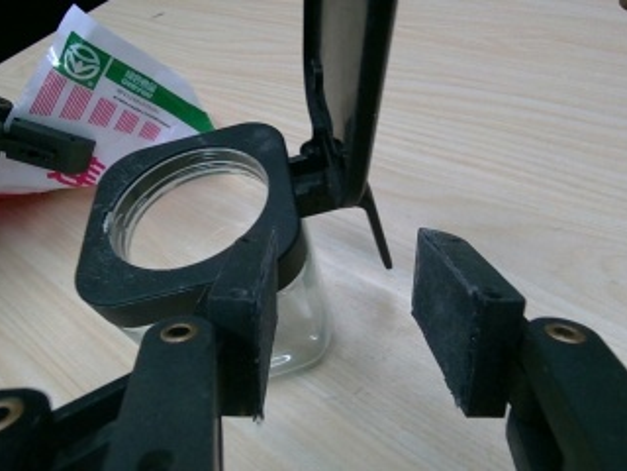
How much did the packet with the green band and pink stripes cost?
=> I can't tell from a photo.
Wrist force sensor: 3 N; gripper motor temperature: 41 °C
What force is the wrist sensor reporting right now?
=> 3 N
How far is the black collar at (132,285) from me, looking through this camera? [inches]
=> 5.0
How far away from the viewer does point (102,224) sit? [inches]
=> 5.8
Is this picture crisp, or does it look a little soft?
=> It looks a little soft, with fine details such as the small print hard to make out.
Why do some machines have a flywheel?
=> A flywheel stores rotational energy and helps keep the machine's speed steady.
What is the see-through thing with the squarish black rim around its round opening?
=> It's a clear jar with a black flip-top lid that is standing open.
